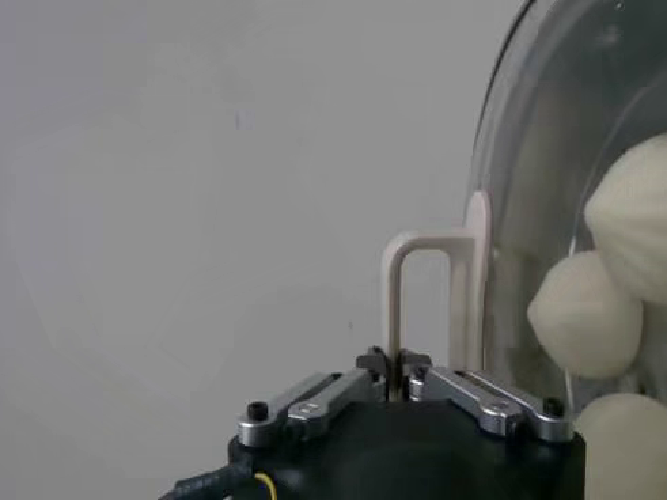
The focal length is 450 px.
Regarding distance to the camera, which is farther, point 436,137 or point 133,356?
point 133,356

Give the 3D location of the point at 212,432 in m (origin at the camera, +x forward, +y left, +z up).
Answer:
(0.564, 0.150, -0.227)

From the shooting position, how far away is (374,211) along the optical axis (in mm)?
507

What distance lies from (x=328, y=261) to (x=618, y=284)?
13.10 inches

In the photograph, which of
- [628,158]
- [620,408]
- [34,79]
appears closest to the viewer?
[628,158]

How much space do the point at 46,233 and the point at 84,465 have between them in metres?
0.30

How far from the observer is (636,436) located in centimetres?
19.6

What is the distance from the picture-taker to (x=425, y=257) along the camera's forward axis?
0.51 meters

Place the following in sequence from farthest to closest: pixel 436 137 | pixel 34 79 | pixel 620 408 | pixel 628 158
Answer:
pixel 34 79, pixel 436 137, pixel 620 408, pixel 628 158

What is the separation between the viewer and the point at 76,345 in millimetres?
568

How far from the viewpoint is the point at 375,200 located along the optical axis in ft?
1.66

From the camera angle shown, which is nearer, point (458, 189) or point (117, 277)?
point (458, 189)

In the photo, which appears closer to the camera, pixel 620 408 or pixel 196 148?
pixel 620 408

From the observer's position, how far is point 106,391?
571mm

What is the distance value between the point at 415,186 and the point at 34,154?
0.44 meters

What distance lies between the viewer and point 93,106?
0.53 metres

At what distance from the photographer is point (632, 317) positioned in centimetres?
22.5

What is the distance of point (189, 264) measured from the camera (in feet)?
1.76

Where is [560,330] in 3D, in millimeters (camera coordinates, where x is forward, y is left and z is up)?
(250, -133, -47)

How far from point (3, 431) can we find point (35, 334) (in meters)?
0.14

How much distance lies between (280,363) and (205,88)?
0.33 meters

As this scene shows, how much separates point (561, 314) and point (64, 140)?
553mm

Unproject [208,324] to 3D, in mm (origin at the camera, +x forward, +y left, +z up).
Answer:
(545, 148, -88)
